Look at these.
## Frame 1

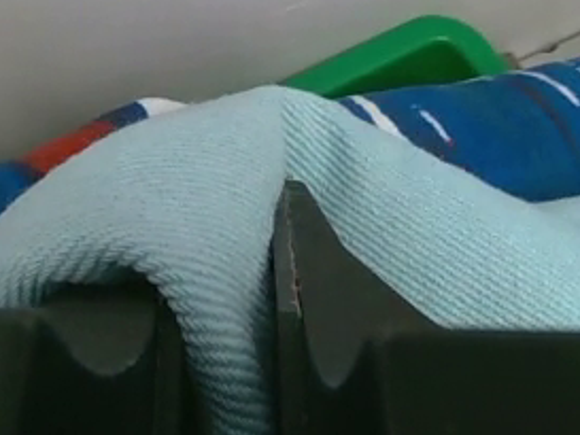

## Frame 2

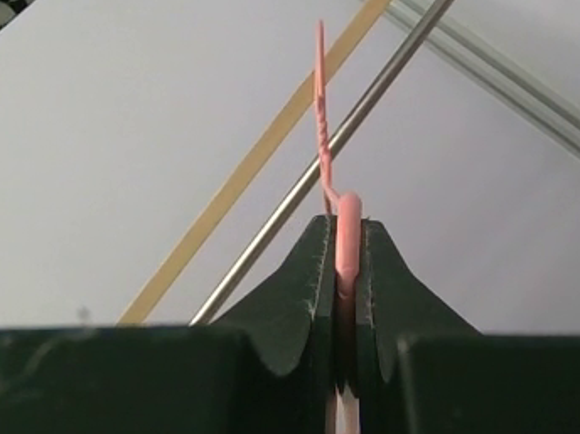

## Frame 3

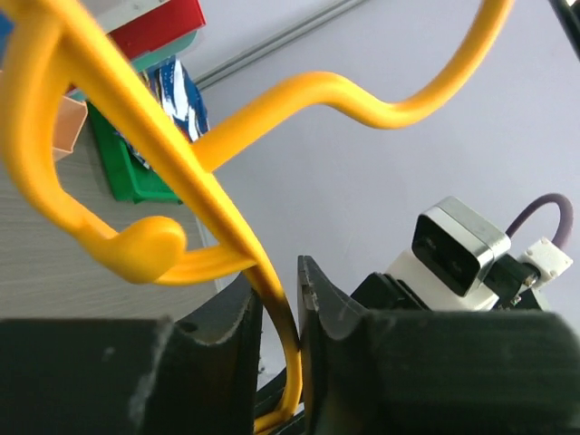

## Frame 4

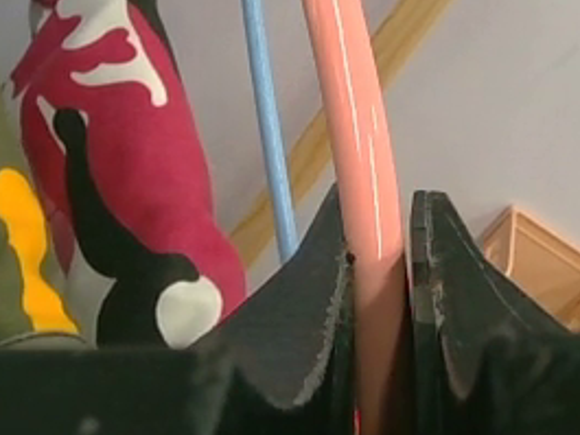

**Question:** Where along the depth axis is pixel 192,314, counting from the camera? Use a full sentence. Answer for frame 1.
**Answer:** From the look of it, pixel 192,314 is 3.6 inches from the camera.

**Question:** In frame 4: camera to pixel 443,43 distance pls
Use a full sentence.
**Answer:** Pixel 443,43 has a depth from the camera of 20.5 inches.

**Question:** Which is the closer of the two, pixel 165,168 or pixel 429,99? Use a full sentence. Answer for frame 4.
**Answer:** Checking pixel 165,168 against pixel 429,99, the one with less depth is pixel 165,168.

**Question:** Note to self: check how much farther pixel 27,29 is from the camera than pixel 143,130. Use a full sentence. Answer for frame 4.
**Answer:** The depth of pixel 27,29 minus the depth of pixel 143,130 comes out to 10.4 inches.

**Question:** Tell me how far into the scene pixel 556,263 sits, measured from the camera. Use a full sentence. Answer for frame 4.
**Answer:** The z-distance from the camera to pixel 556,263 is 22.6 inches.

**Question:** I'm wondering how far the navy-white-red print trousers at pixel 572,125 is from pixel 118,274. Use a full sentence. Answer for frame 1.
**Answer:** Going straight from pixel 118,274 to the navy-white-red print trousers at pixel 572,125 covers 6.0 inches.

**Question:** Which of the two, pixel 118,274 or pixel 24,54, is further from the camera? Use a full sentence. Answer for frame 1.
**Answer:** Of pixel 118,274 and pixel 24,54, the more remote from the camera is pixel 24,54.

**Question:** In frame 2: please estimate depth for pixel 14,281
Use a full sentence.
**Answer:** Pixel 14,281 appears at a camera distance of 24.5 inches.

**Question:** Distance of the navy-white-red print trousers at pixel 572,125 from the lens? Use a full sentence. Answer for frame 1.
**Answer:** The photo places the navy-white-red print trousers at pixel 572,125 at a depth of 8.4 inches.

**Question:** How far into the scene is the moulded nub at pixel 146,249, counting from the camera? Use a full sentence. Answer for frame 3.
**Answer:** Relative to the camera, the moulded nub at pixel 146,249 sits at a depth of 2.7 inches.

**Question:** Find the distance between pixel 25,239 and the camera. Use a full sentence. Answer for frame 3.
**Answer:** From where the picture was taken, pixel 25,239 is about 18.9 inches away.

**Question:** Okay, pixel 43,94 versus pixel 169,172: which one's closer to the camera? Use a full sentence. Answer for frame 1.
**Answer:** In the depth comparison of pixel 43,94 and pixel 169,172, the closer one is pixel 169,172.

